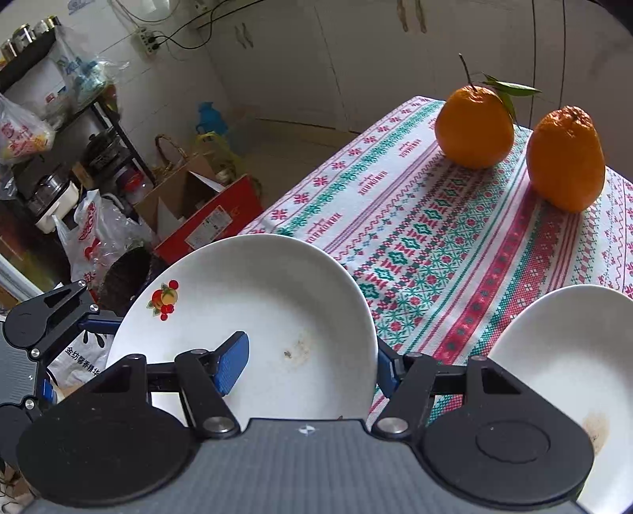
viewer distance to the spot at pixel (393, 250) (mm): 215
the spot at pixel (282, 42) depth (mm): 970
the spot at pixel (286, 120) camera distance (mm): 1418
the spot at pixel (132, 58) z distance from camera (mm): 1012
